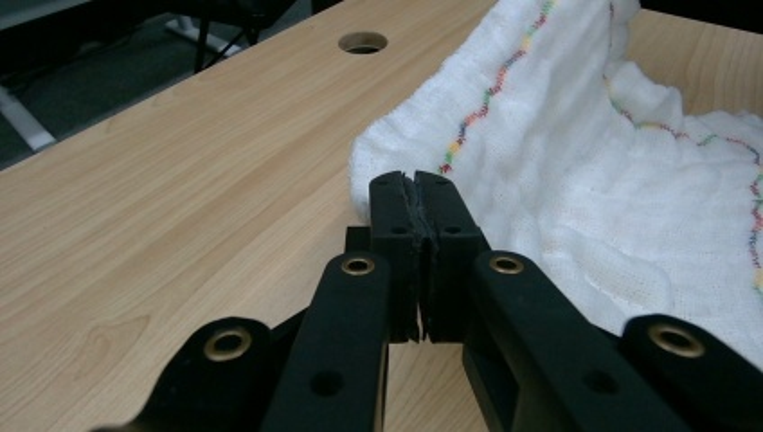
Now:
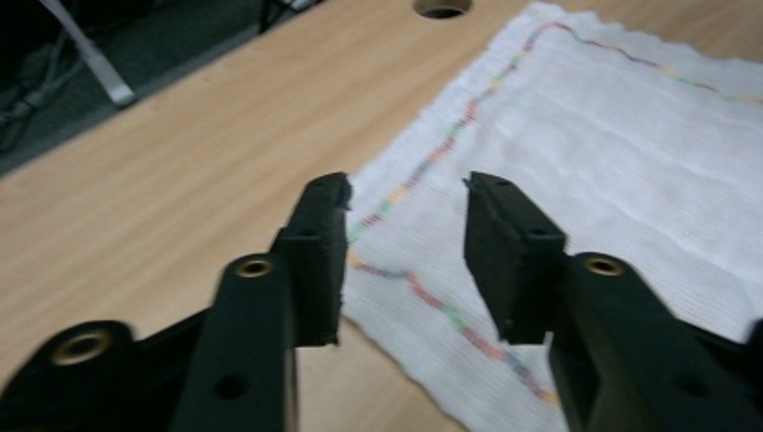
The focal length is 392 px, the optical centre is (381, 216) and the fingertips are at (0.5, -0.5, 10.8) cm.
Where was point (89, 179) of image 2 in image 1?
[41, 191]
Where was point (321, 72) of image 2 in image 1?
[261, 97]
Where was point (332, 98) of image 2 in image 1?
[272, 116]
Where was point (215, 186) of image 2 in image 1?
[170, 190]
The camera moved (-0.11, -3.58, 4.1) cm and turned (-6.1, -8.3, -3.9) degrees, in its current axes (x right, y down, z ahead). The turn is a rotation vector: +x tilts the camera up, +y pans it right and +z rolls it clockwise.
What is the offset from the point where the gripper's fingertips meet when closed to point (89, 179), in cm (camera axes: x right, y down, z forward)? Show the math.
Match in image 1: (41, 191)
Lens distortion: small
Corrected for the turn = (41, 191) rotated by (6.1, 8.3, 3.9) degrees = (129, 134)
Disparity in y = 134 - 179 = -45 px
Pixels from centre = 134 - 216 = -82 px
Depth = (focal length * move down - pixels from centre * move ahead) / disparity = (392 * (-3.58) - (-82) * 4.1) / (-45) = (-1403.36 - (-336.2)) / (-45) = -1067.16 / (-45) = 23.7 cm
Right of the camera: about -17.9 cm
Down from the camera: about -2.3 cm
From the fingertips = (right, down, depth) - fingertips = (-17.9, -2.3, 23.7) - (0.5, -0.5, 10.8) = (-18.4, -1.8, 12.9) cm
Between the fingers? no
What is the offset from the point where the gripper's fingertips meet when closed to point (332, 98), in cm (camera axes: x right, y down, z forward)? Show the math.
Match in image 1: (272, 116)
Lens distortion: small
Corrected for the turn = (272, 116) rotated by (6.1, 8.3, 3.9) degrees = (337, 68)
Disparity in y = 68 - 98 = -30 px
Pixels from centre = 68 - 216 = -148 px
Depth = (focal length * move down - pixels from centre * move ahead) / disparity = (392 * (-3.58) - (-148) * 4.1) / (-30) = (-1403.36 - (-606.8)) / (-30) = -796.56 / (-30) = 26.6 cm
Right of the camera = (x - centre x) * depth / focal length = (332 - 381) * 26.6 / 392 = -3.3 cm
Down from the camera = (y - centre y) * depth / focal length = (98 - 216) * 26.6 / 392 = -8.0 cm
From the fingertips = (right, down, depth) - fingertips = (-3.3, -8.0, 26.6) - (0.5, -0.5, 10.8) = (-3.8, -7.5, 15.8) cm
Between the fingers? no
